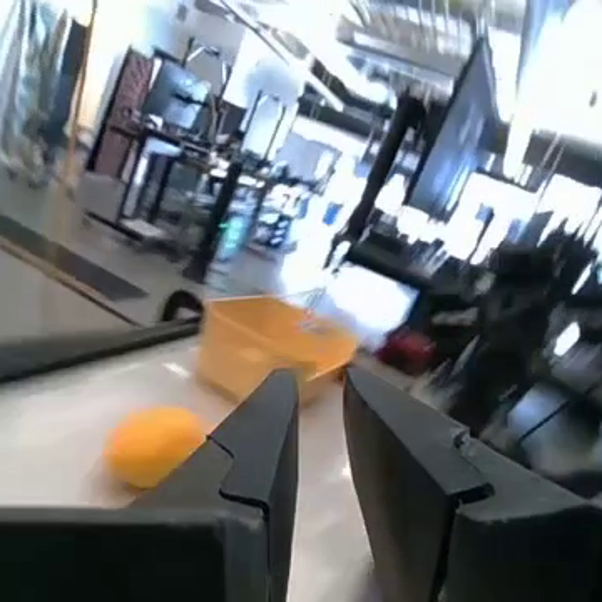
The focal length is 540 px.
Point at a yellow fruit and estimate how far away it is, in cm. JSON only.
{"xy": [156, 437], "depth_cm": 37.5}
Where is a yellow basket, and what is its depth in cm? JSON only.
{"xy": [260, 348], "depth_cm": 56.0}
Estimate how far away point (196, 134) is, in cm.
471.6
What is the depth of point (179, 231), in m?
4.916
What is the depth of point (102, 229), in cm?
500.5
